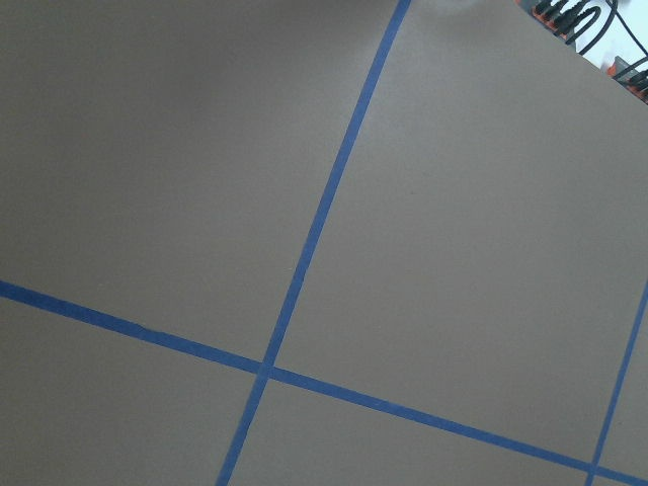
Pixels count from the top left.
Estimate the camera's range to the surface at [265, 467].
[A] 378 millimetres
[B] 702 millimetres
[A] 378 millimetres
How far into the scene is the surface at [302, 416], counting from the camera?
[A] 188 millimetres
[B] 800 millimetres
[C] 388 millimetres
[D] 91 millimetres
[C] 388 millimetres
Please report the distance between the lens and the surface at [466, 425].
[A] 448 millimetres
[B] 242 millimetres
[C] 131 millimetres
[A] 448 millimetres
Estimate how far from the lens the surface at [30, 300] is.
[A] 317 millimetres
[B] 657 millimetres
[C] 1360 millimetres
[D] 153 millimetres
[A] 317 millimetres
